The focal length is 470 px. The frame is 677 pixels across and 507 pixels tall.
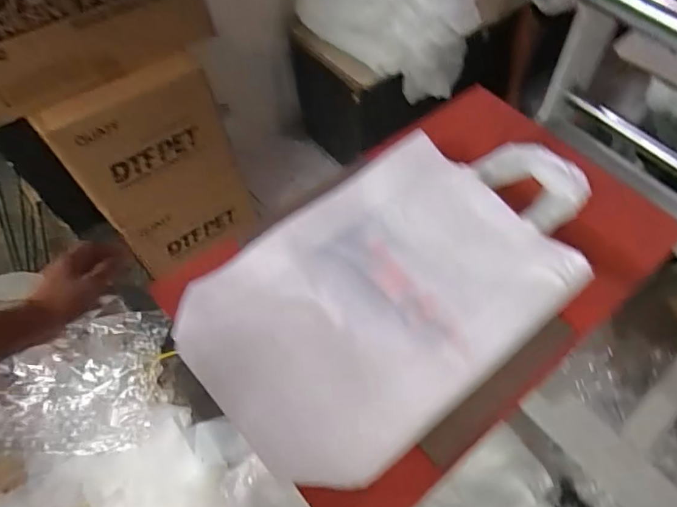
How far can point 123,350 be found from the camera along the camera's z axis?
1457 millimetres

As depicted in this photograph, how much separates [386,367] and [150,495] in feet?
3.670

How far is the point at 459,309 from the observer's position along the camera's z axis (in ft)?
1.755

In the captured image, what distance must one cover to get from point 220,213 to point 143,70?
0.446 meters

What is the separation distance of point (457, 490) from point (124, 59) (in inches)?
43.36

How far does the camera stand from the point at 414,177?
2.029 ft

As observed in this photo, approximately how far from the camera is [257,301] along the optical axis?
0.551 m

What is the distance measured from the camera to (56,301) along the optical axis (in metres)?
0.554

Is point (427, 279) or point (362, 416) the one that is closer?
point (362, 416)

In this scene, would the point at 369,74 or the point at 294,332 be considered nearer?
the point at 294,332

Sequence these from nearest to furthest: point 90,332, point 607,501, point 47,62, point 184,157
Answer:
point 607,501 → point 47,62 → point 184,157 → point 90,332

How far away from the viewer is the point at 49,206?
5.136 ft

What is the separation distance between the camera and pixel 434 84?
1.509 metres

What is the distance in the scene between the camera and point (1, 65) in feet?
3.327

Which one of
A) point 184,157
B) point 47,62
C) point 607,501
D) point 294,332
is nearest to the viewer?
point 294,332

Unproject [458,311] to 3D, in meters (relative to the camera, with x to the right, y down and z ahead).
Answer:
(0.144, 0.069, 0.534)

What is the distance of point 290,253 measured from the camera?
0.580 metres

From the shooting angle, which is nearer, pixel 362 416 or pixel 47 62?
pixel 362 416

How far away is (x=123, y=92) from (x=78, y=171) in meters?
0.216

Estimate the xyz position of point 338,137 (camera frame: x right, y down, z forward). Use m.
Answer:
(0.013, -0.405, 1.712)

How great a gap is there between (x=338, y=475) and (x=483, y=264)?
295 millimetres

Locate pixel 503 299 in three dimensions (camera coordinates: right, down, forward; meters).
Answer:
(0.198, 0.054, 0.532)

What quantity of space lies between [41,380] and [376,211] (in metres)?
1.313
